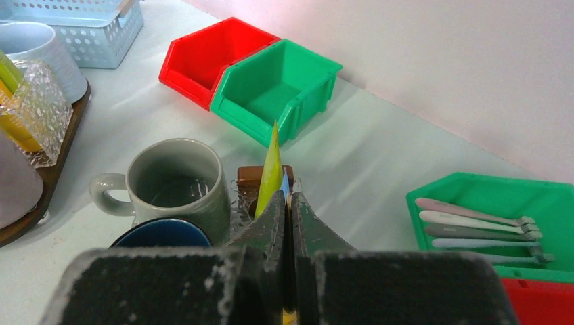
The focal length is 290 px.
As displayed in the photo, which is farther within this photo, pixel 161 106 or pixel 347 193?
pixel 161 106

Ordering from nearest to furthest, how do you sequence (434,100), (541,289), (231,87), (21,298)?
(541,289)
(21,298)
(231,87)
(434,100)

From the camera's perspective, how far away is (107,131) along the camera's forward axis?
1.390 ft

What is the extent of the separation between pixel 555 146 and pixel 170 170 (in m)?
0.547

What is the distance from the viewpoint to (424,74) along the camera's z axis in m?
0.494

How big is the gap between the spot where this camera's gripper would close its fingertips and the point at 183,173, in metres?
0.227

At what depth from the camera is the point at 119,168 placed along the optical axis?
1.254ft

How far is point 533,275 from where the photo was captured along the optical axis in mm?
255

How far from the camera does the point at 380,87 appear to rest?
0.556 meters

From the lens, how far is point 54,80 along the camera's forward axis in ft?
1.193

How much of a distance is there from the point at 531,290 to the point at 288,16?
0.582m

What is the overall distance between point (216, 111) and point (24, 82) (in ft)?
0.703

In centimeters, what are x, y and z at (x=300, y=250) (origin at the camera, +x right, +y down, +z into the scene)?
(0.3, 2.3, 7.6)

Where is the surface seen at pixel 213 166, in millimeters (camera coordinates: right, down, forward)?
(-81, 3, 310)

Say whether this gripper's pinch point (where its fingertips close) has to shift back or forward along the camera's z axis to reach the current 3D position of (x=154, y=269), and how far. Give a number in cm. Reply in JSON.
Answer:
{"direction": "back", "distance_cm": 11.6}

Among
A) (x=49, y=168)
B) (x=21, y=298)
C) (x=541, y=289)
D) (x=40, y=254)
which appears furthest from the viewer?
(x=49, y=168)

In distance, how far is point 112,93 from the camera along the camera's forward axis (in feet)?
1.575

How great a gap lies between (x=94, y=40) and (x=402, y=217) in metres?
0.557

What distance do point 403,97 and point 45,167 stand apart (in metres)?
0.553

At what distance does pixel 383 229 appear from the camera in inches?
14.08

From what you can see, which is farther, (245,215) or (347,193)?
(347,193)

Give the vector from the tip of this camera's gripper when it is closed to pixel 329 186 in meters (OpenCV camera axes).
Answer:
(0.054, 0.014, 0.245)

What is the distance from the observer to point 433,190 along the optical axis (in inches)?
13.53

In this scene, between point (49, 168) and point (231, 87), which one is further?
point (231, 87)

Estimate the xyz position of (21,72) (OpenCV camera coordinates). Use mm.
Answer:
(-302, -103, 326)

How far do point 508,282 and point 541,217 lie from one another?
0.166 metres

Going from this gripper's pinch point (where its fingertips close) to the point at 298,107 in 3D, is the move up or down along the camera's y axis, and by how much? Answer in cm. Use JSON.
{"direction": "up", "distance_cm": 9.2}
